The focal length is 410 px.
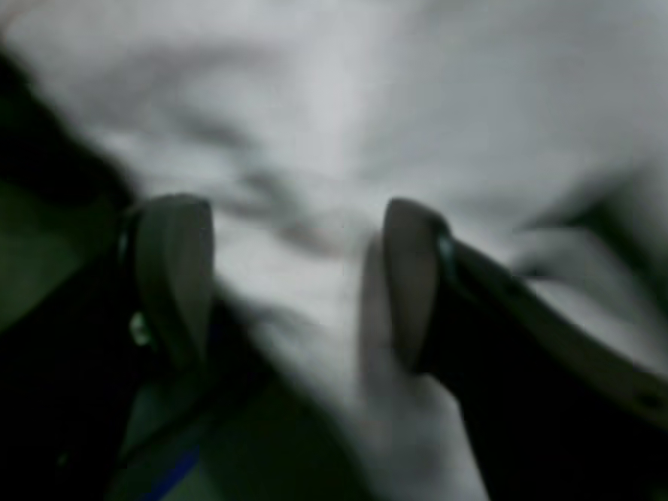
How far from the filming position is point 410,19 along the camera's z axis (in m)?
0.158

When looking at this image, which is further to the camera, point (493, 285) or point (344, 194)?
point (344, 194)

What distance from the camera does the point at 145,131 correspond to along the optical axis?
151mm

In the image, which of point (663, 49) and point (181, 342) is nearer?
point (181, 342)

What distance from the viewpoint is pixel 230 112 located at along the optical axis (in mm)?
150

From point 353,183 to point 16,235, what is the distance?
1.030 metres

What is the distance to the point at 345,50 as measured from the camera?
158 mm

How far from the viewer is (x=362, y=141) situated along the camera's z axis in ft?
0.517

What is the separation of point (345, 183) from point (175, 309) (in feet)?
0.288

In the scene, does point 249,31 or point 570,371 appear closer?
point 570,371

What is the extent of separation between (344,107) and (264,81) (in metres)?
0.031

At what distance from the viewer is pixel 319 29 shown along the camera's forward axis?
0.515ft

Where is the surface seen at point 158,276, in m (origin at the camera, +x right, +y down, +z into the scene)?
(-0.034, 0.005, 0.077)

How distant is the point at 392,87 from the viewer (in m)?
0.160

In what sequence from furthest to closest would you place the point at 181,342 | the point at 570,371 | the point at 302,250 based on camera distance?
the point at 302,250 > the point at 181,342 > the point at 570,371

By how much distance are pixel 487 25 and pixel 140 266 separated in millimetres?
148

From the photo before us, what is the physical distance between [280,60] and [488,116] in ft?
0.264

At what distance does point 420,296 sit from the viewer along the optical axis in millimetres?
92

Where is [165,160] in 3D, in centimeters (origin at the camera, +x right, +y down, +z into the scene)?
(-6.3, -3.3, 14.9)

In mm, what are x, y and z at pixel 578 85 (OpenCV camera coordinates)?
(87, -59, 156)

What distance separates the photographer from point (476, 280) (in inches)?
3.11

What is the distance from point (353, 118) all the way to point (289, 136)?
0.025 metres

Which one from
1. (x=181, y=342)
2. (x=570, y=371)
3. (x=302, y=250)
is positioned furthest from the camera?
(x=302, y=250)
